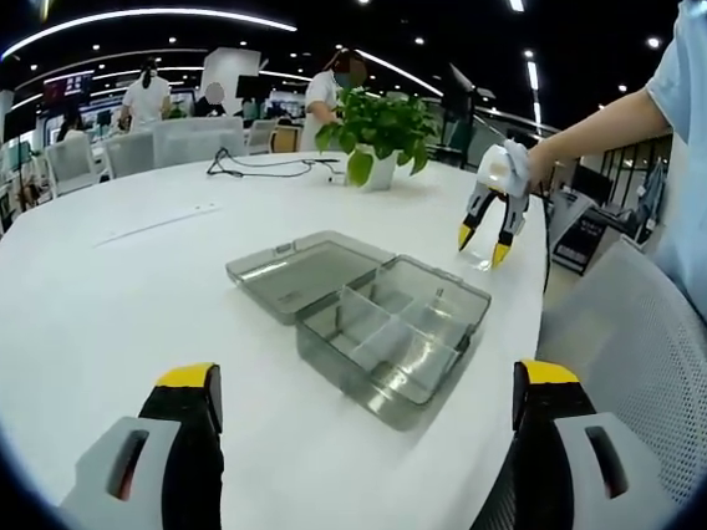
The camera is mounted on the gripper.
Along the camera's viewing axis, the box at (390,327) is 20 cm out.
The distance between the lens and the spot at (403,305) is 29 cm.
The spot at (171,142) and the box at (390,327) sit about 114 cm from each other.
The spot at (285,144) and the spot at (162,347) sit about 429 cm from each other.
